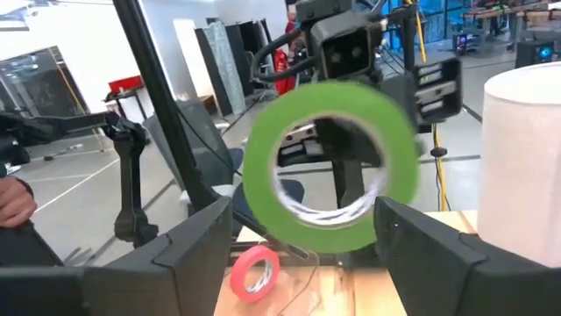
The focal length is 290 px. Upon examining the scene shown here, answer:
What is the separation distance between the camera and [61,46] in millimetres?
4803

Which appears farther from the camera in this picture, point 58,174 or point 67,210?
point 58,174

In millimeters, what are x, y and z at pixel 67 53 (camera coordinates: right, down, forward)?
(-3650, -1841, 4852)

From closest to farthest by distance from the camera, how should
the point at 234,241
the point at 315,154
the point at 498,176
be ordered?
the point at 315,154 < the point at 498,176 < the point at 234,241

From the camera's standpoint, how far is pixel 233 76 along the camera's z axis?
5632 mm

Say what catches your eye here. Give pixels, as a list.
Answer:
- pink-red roll [256, 271]

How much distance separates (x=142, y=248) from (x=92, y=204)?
396.6 centimetres

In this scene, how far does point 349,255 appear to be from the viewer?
671 mm

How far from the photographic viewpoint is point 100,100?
5.213 meters

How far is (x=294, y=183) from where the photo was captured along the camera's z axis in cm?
168.8

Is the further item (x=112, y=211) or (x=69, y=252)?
(x=112, y=211)

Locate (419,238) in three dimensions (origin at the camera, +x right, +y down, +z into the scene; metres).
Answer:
(0.038, 0.021, 0.076)

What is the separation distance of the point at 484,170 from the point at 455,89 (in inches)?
8.13

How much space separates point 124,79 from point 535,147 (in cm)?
603.1

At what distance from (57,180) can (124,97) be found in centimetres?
176.3

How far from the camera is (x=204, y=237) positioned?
7.3cm

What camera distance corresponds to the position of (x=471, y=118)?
3448 mm

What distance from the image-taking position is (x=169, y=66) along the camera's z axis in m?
5.380
